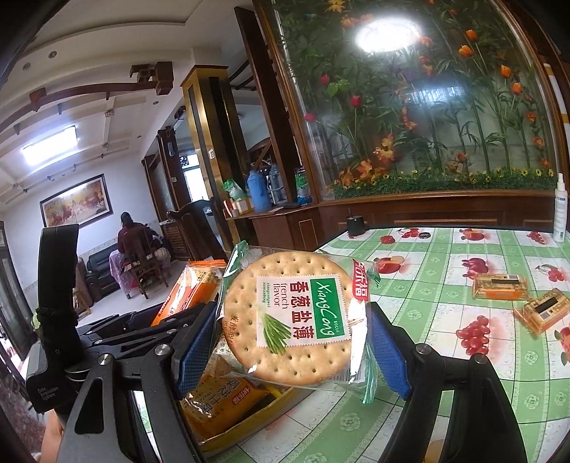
The spot at (424,409) or the spot at (140,153): which one is farther away from the camera? Answer in JSON.
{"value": "spot at (140,153)"}
Where in the image can you see the round-cracker pack? Answer in JSON.
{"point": [295, 317]}
